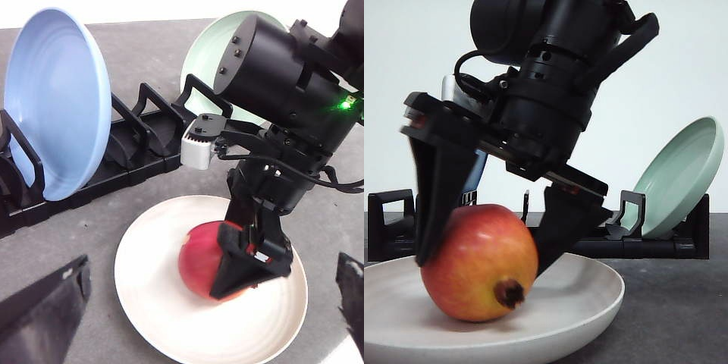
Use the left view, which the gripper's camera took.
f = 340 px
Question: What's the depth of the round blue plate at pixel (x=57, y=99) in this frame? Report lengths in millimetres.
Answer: Maybe 424 millimeters.

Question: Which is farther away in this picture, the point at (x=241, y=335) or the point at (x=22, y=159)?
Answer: The point at (x=22, y=159) is more distant.

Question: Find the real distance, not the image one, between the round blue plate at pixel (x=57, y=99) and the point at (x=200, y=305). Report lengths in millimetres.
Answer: Straight line: 286 millimeters.

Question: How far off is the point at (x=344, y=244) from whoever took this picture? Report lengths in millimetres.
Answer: I'd say 447 millimeters.

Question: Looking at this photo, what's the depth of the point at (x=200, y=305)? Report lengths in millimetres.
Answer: Looks like 353 millimeters.

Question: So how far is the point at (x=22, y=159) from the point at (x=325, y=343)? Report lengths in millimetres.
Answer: 398 millimeters or so.

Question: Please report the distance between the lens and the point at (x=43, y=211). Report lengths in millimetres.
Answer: The depth is 398 millimeters.

